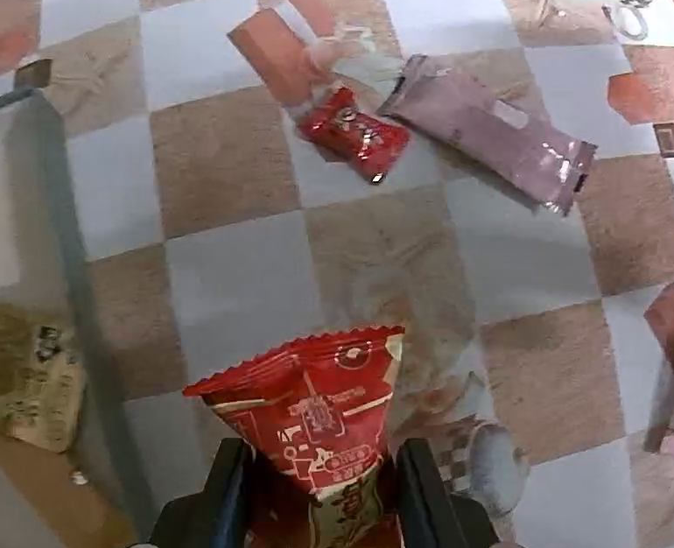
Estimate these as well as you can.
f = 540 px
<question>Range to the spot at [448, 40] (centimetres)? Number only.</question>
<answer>26.0</answer>
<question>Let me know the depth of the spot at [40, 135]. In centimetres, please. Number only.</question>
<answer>24.6</answer>
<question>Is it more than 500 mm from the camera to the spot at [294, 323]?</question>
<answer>no</answer>
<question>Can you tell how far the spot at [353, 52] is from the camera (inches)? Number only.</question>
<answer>10.1</answer>
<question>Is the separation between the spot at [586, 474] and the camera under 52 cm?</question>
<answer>yes</answer>
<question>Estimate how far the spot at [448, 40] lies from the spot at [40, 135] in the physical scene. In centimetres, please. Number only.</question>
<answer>21.8</answer>
